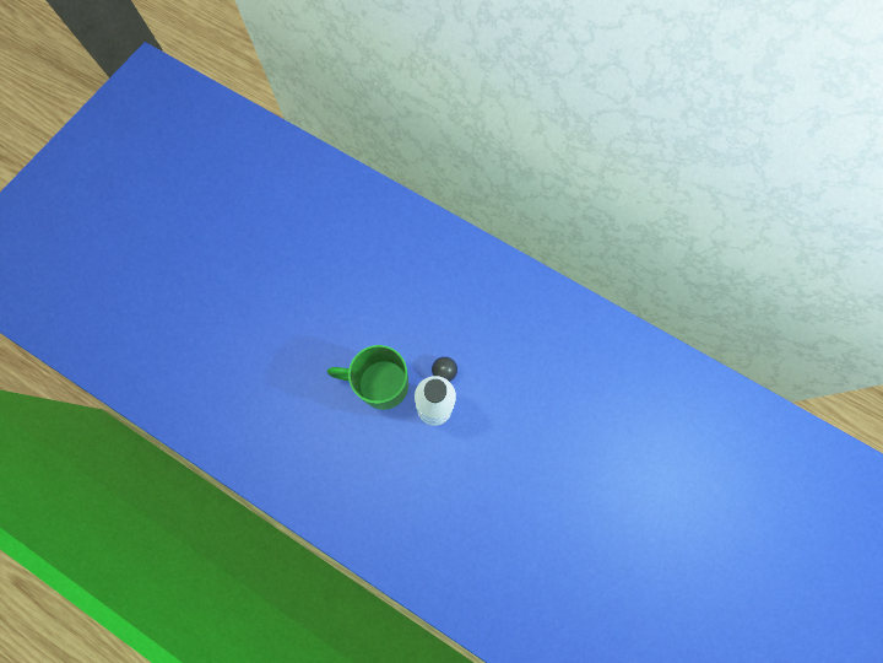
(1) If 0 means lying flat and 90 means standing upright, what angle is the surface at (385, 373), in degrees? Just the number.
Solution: 0
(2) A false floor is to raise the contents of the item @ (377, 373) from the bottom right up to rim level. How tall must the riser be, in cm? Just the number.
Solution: 9.4
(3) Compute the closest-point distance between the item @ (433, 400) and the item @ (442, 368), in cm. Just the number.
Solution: 1.2
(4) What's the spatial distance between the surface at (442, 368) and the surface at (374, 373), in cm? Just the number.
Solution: 11.6
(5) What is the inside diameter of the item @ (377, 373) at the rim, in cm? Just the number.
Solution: 8.1
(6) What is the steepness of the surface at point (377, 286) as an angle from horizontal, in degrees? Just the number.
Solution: 0
